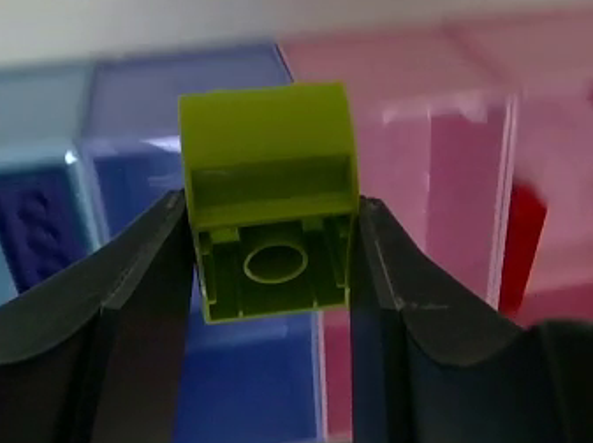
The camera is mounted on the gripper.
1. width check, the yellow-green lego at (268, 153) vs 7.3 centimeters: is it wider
no
